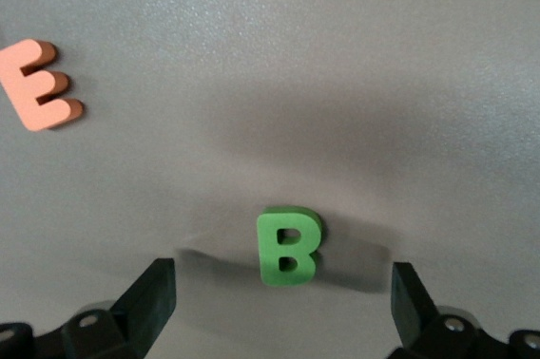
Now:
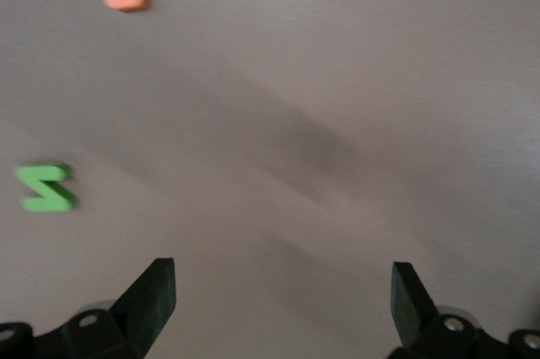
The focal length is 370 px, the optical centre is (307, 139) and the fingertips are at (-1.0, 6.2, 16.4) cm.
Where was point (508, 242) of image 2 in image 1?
out of view
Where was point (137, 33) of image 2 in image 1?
[78, 152]
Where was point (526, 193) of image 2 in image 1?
out of view
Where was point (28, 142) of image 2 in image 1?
out of view
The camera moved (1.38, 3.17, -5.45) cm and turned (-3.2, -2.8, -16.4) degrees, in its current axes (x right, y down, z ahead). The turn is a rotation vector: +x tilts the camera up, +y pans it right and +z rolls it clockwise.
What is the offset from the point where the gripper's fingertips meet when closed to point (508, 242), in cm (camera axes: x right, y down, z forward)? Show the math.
In image 1: out of view, so can't triangulate
Depth ~ 20.6 cm
Right of the camera = (x - centre x) * depth / focal length = (508 - 307) * 20.6 / 370 = 11.2 cm
Down from the camera = (y - centre y) * depth / focal length = (242 - 139) * 20.6 / 370 = 5.7 cm
From the fingertips = (right, down, depth) - fingertips = (11.2, 5.7, 20.6) - (-1.0, 6.2, 16.4) = (12.2, -0.5, 4.2) cm
Would the fingertips close on that exact spot? no
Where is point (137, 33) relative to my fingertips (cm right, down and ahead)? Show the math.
In image 1: (78, 152)
Lens distortion: small
Corrected for the turn = (78, 152) rotated by (3.2, 2.8, 16.4) degrees = (109, 70)
Disparity in y = 70 - 33 = 37 px
Pixels from centre = 70 - 139 = -69 px
Depth = (focal length * move down - pixels from centre * move ahead) / disparity = (370 * 3.17 - (-69) * (-5.45)) / 37 = (1172.9 - 376.05) / 37 = 796.85 / 37 = 21.5 cm
Right of the camera = (x - centre x) * depth / focal length = (137 - 307) * 21.5 / 370 = -9.9 cm
Down from the camera = (y - centre y) * depth / focal length = (33 - 139) * 21.5 / 370 = -6.2 cm
From the fingertips = (right, down, depth) - fingertips = (-9.9, -6.2, 21.5) - (-1.0, 6.2, 16.4) = (-8.9, -12.4, 5.1) cm
Would the fingertips close on that exact spot? no
